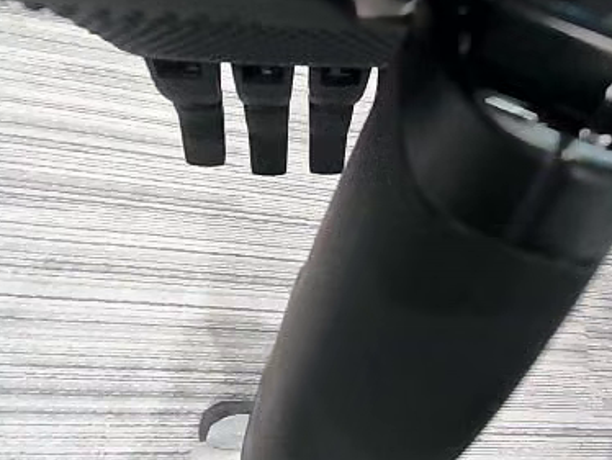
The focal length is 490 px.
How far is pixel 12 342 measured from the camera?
48.9cm

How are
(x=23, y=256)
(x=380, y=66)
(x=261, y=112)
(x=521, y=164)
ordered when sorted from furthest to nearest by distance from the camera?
1. (x=23, y=256)
2. (x=261, y=112)
3. (x=380, y=66)
4. (x=521, y=164)

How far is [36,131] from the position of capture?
526 millimetres

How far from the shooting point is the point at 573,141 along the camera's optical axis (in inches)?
2.04

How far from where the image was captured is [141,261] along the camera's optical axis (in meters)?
0.523

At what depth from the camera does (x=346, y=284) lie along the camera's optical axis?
0.066 meters

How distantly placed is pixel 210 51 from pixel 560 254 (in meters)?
0.053

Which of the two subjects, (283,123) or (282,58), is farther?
(283,123)

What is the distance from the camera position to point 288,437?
0.277 ft

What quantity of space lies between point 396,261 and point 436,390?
0.021 m

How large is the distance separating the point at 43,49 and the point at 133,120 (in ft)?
0.394

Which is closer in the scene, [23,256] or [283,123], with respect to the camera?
[283,123]

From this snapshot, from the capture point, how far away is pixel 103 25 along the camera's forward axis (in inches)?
2.41

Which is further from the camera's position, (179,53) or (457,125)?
(179,53)

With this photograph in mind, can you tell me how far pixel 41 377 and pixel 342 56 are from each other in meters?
0.523

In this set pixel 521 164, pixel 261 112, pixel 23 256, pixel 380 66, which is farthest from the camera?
pixel 23 256

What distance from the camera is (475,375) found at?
0.214ft

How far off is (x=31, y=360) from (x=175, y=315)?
141 millimetres

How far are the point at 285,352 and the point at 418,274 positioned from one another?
0.105ft

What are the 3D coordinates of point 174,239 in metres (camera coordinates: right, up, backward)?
(-0.141, -0.010, -0.533)

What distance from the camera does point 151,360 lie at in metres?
0.506

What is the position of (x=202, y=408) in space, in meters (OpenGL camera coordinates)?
(-0.105, -0.181, -0.504)

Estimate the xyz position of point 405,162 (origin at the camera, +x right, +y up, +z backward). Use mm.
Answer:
(11, 8, -55)
